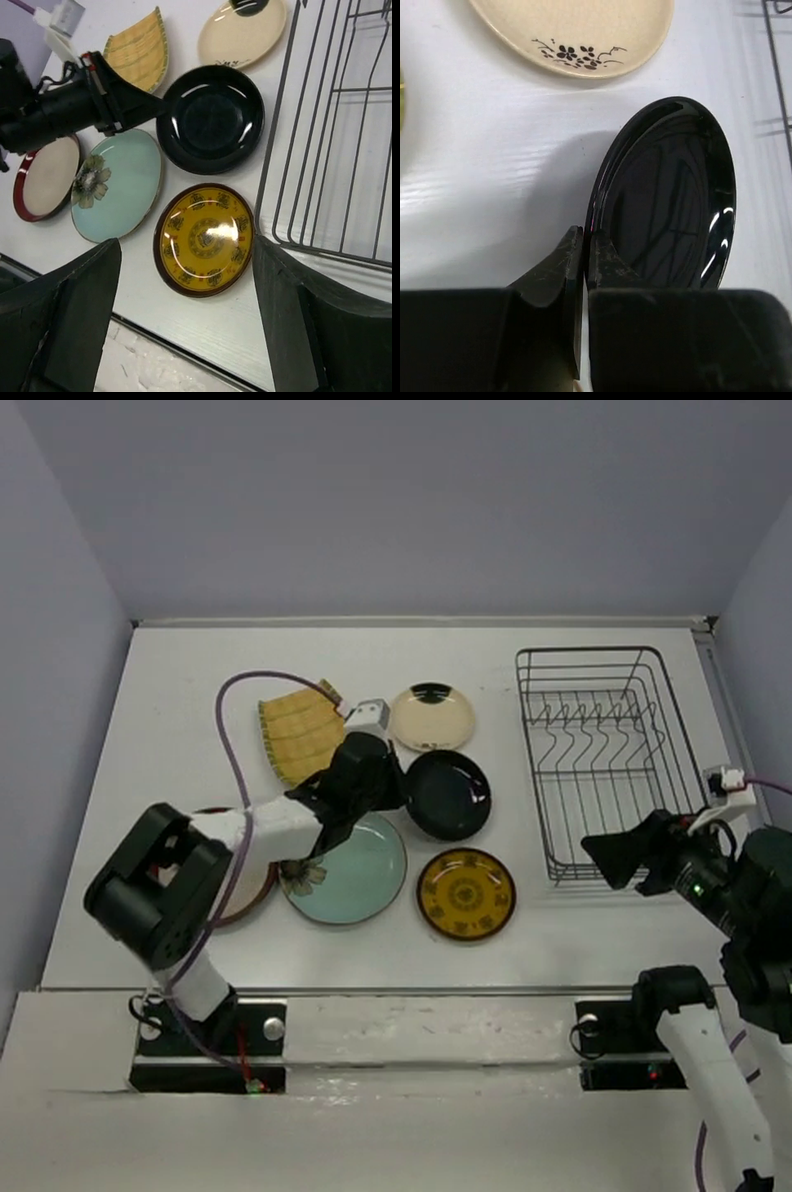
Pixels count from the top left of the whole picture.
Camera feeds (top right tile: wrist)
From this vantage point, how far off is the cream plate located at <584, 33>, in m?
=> Around 0.218 m.
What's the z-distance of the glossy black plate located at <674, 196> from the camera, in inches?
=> Around 7.6 in.
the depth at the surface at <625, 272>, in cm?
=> Around 9.3 cm.
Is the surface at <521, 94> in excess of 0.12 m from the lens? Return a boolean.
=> True
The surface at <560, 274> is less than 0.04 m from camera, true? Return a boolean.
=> False
